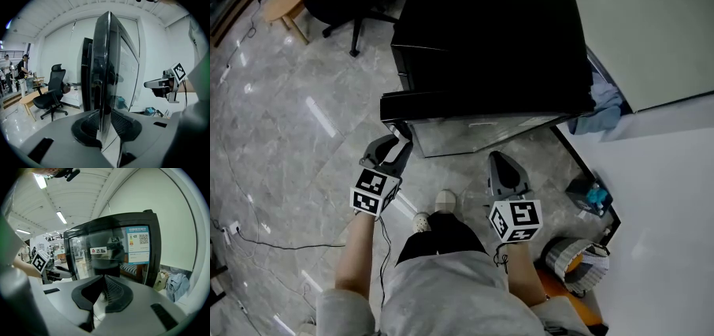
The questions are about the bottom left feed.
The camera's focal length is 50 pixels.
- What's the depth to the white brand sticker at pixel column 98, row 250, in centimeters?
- 17.7 centimeters
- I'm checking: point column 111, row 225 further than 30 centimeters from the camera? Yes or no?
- no
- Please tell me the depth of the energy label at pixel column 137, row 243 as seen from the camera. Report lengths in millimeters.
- 132 millimeters
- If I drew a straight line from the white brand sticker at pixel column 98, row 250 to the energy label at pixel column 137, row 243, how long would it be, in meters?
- 0.133 meters
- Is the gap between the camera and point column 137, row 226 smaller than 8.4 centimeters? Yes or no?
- no
